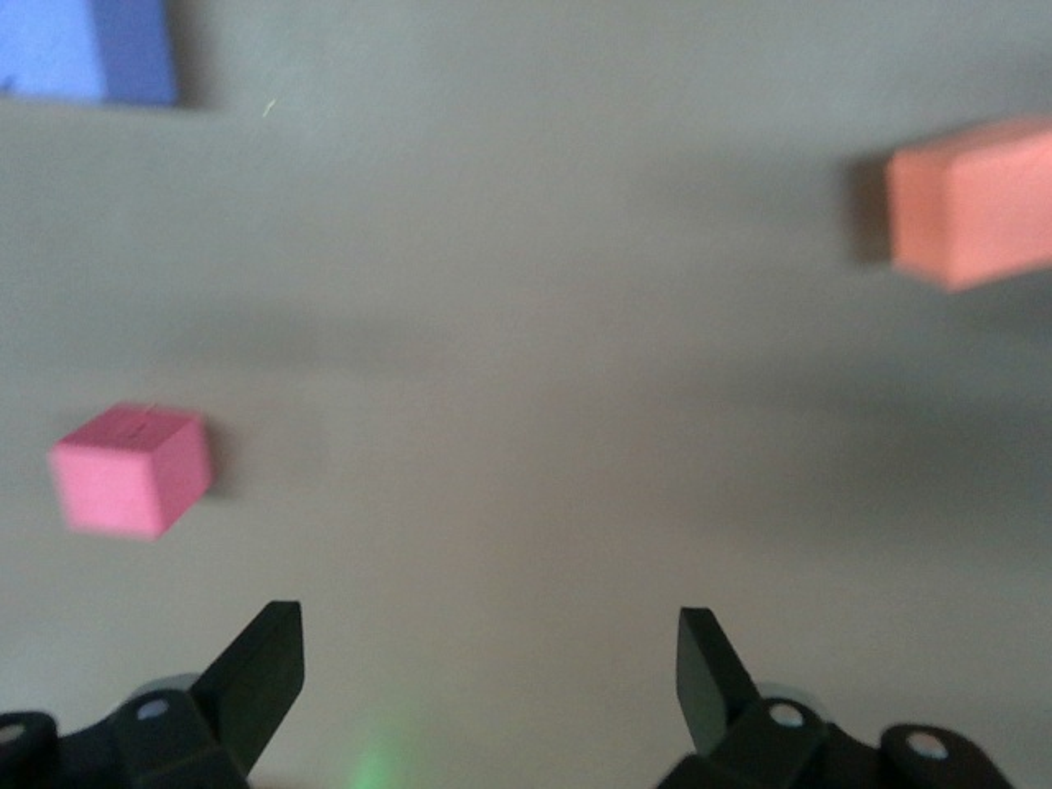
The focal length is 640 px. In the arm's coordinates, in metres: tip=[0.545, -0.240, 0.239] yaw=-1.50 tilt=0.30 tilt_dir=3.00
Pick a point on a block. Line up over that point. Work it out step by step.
Block: at (129, 469)
Spot straight below the gripper: (539, 353)
Error right in the image ≈ -0.246 m
Error up in the image ≈ -0.057 m
Image right, in the arm's axes = (cos(yaw), sin(yaw)) = (cos(-1.50), sin(-1.50)) = (0.071, -0.997)
Image up, in the arm's axes = (-sin(yaw), cos(yaw)) = (0.997, 0.071)
Move = error right * image right + error up * image up = -0.246 * (0.071, -0.997) + (-0.057) * (0.997, 0.071) = (-0.074, 0.241) m
Target = tip + move = (0.545, -0.240) + (-0.074, 0.241) = (0.471, 0.001) m
Distance to move = sqrt((-0.074)^2 + 0.241^2) = 0.252 m
Already lined up (within 0.02 m)? 0.252 >= 0.02, so no
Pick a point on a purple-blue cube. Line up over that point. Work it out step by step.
Purple-blue cube: at (68, 50)
Spot straight below the gripper: (539, 353)
Error right in the image ≈ -0.211 m
Error up in the image ≈ 0.163 m
Image right, in the arm's axes = (cos(yaw), sin(yaw)) = (cos(-1.50), sin(-1.50)) = (0.071, -0.997)
Image up, in the arm's axes = (-sin(yaw), cos(yaw)) = (0.997, 0.071)
Move = error right * image right + error up * image up = -0.211 * (0.071, -0.997) + 0.163 * (0.997, 0.071) = (0.148, 0.222) m
Target = tip + move = (0.545, -0.240) + (0.148, 0.222) = (0.693, -0.018) m
Distance to move = sqrt(0.148^2 + 0.222^2) = 0.267 m
Already lined up (within 0.02 m)? 0.267 >= 0.02, so no
